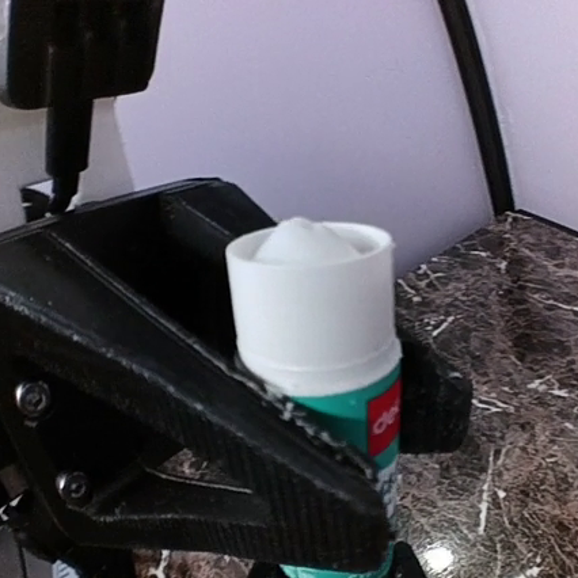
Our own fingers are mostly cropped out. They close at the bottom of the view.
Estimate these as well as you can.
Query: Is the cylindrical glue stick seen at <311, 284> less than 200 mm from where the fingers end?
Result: yep
